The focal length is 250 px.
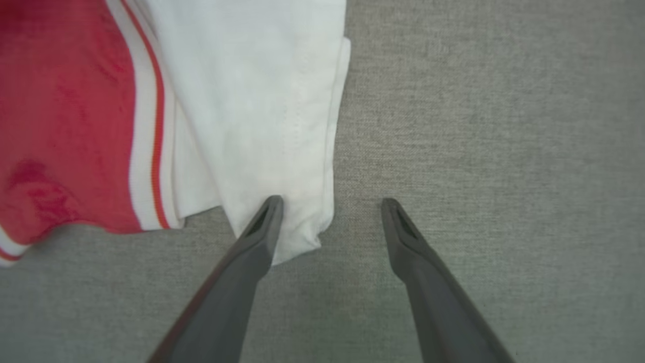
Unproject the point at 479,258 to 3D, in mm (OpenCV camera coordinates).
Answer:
(70, 35, 108)

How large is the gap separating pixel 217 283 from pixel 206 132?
0.198 feet

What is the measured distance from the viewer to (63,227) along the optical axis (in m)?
0.108

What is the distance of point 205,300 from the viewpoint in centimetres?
6.2

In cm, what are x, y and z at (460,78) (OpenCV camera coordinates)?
(6.2, -4.5, 10.9)

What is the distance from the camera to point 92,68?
9.9 cm

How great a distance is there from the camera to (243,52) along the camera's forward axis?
98 millimetres

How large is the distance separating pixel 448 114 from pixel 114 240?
0.159 m

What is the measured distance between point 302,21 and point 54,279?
161 millimetres

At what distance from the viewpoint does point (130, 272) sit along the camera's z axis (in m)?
0.108

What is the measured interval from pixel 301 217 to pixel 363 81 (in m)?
0.065

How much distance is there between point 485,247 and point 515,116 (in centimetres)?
6.0

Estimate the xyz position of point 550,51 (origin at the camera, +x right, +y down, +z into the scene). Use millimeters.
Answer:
(107, -60, 111)

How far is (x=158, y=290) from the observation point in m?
0.108

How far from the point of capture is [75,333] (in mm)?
109

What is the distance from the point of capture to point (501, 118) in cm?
10.9

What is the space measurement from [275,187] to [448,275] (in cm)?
6.9

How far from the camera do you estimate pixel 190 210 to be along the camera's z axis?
0.351 feet
